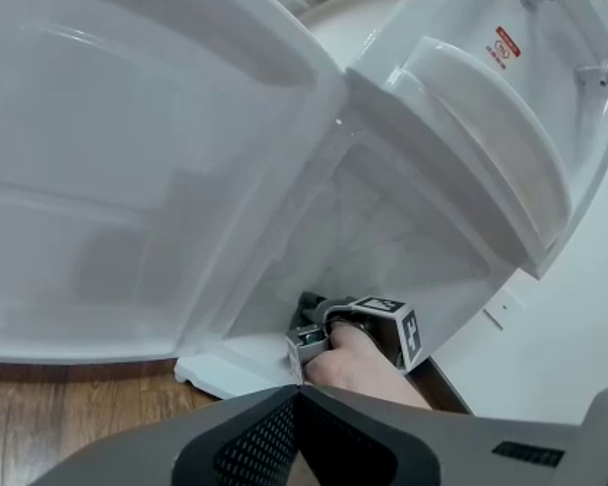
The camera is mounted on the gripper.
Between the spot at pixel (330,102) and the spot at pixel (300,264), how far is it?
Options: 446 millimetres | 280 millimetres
280 millimetres
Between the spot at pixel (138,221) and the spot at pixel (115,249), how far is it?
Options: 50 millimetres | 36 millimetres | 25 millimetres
36 millimetres
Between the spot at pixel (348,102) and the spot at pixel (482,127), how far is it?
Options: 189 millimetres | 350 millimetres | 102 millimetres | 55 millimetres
102 millimetres
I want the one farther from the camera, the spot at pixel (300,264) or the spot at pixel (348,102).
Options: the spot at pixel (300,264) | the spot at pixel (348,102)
the spot at pixel (300,264)
